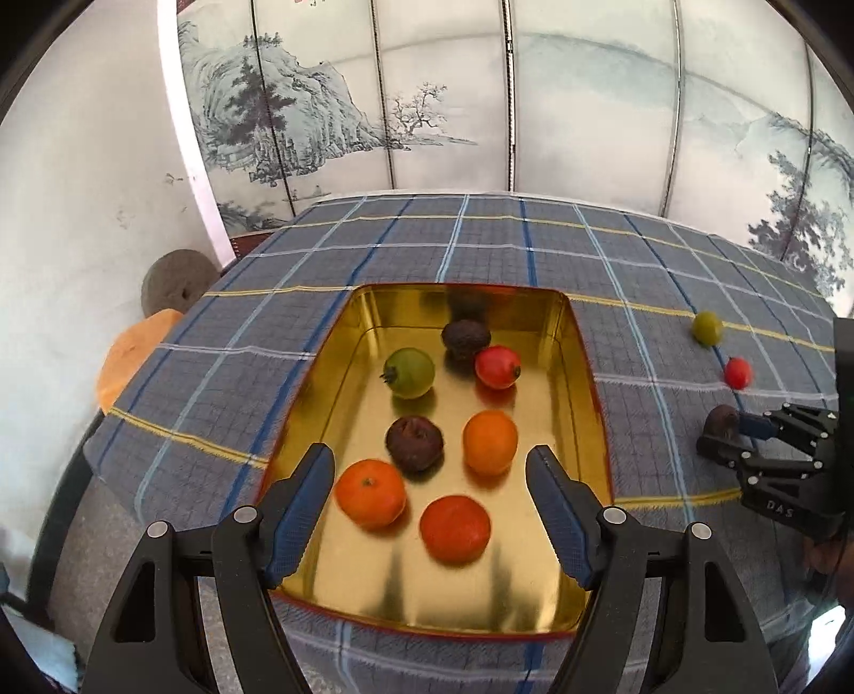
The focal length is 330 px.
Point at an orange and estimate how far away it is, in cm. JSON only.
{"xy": [490, 441], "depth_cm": 17.9}
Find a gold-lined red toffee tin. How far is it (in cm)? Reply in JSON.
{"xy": [584, 373], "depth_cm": 18.9}
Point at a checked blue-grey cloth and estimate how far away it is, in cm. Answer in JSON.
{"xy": [240, 373], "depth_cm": 27.1}
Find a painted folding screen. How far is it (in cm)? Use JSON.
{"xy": [480, 107], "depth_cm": 72.1}
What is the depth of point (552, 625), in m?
0.124
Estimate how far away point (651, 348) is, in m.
0.255
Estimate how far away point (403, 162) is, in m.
1.003
